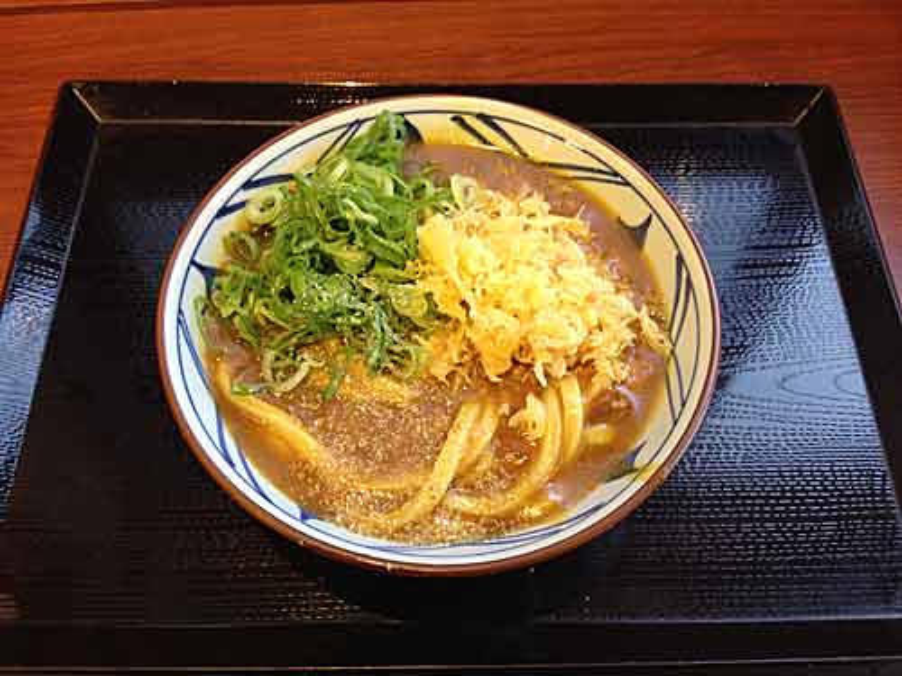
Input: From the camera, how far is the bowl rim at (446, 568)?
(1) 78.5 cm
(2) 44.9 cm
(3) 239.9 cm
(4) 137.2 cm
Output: (2) 44.9 cm
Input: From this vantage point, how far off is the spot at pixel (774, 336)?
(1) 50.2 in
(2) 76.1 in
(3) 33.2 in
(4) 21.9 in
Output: (4) 21.9 in
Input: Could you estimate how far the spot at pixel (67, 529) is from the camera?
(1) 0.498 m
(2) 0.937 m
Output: (1) 0.498 m
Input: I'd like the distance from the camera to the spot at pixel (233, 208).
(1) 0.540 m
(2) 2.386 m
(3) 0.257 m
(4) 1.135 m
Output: (1) 0.540 m
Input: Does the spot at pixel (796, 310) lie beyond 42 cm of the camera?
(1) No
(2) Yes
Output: (2) Yes
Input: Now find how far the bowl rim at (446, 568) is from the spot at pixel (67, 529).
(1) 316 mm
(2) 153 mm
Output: (2) 153 mm
